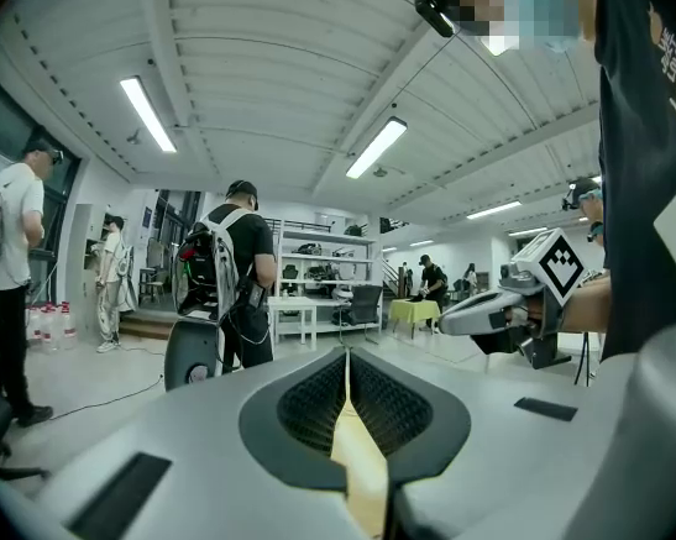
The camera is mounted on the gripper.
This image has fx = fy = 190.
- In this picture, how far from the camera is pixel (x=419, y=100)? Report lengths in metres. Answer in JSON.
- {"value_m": 1.44}
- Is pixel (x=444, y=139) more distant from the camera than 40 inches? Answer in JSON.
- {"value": true}
